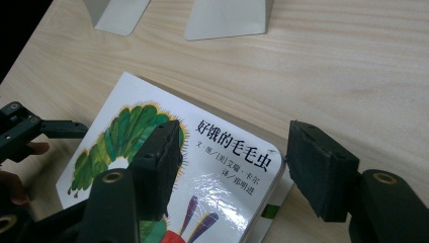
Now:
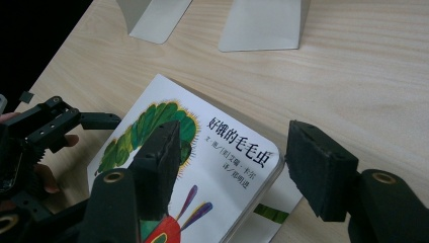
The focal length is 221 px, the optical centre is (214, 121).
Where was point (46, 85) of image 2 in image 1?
[12, 86]
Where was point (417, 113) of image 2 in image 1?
[388, 98]
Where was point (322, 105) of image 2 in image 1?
[291, 94]
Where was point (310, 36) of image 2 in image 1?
[277, 19]
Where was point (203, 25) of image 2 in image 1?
[169, 13]
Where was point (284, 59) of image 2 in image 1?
[252, 45]
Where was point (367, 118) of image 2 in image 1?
[338, 106]
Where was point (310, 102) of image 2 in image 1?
[278, 91]
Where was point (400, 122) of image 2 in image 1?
[371, 107]
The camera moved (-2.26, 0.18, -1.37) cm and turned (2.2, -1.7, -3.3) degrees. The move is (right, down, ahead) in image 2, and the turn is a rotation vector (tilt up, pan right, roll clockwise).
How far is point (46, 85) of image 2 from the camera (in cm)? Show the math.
Match in image 1: (12, 86)
Lens distortion: small
Without the rotation = (12, 86) rotated by (-2.2, 1.7, 3.3) degrees = (27, 84)
Disparity in x = 27 - 46 = -19 px
Pixels from centre = 27 - 214 = -187 px
Depth = (focal length * move right - pixels from centre * move ahead) / disparity = (221 * (-2.26) - (-187) * (-1.37)) / (-19) = (-499.46 - 256.19) / (-19) = -755.65 / (-19) = 39.8 cm
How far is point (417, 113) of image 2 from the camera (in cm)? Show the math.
Match in image 1: (388, 98)
Lens distortion: small
Without the rotation = (388, 98) rotated by (-2.2, 1.7, 3.3) degrees = (399, 117)
Disparity in x = 399 - 417 = -18 px
Pixels from centre = 399 - 214 = 185 px
Depth = (focal length * move right - pixels from centre * move ahead) / disparity = (221 * (-2.26) - 185 * (-1.37)) / (-18) = (-499.46 - (-253.45)) / (-18) = -246.01 / (-18) = 13.7 cm
